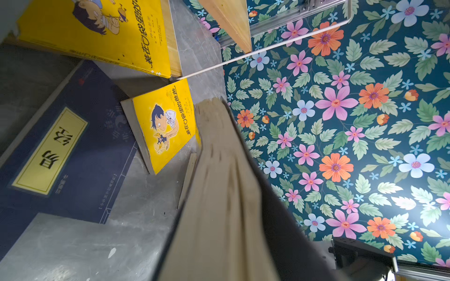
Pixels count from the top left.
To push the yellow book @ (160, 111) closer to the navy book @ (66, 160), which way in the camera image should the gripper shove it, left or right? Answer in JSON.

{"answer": "left"}

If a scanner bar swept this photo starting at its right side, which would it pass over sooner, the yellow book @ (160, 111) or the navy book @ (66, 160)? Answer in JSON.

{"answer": "the yellow book"}

